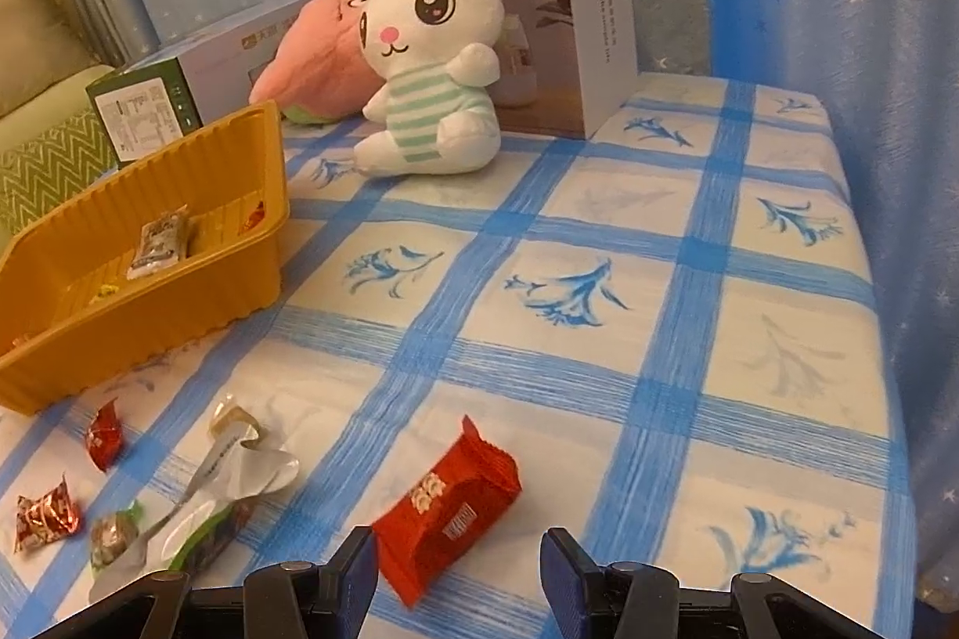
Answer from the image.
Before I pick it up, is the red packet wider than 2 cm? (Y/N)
Y.
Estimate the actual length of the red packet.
6.1 cm.
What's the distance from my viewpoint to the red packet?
19.9 cm.
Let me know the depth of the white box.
34.5 cm.
